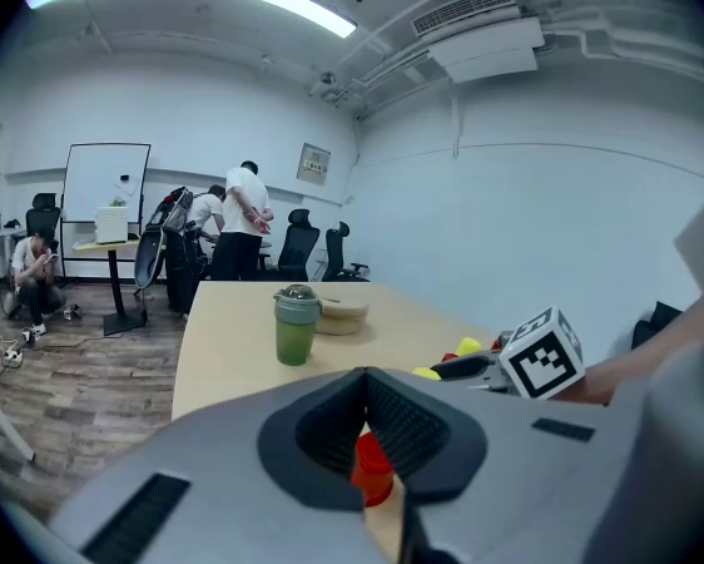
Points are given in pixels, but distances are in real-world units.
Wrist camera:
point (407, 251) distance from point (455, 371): 190.0 centimeters
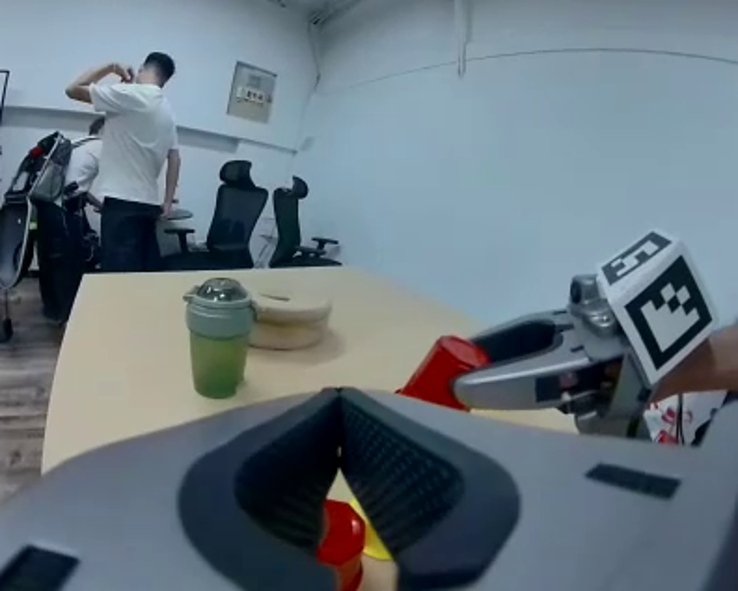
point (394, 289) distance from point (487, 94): 144.8 centimeters
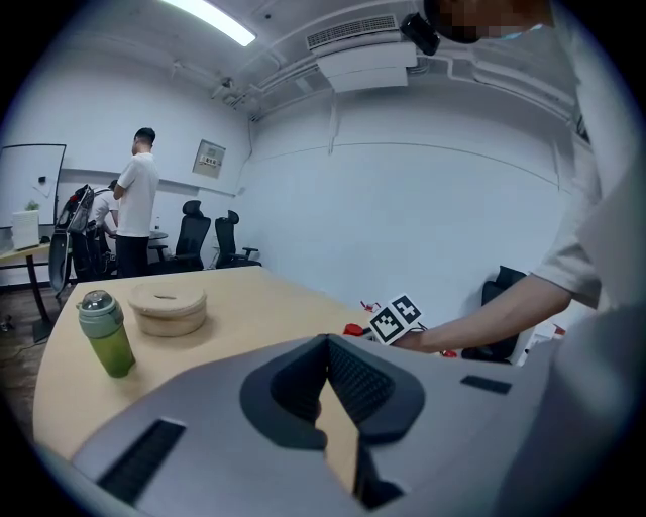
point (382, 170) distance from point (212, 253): 284.2 centimeters
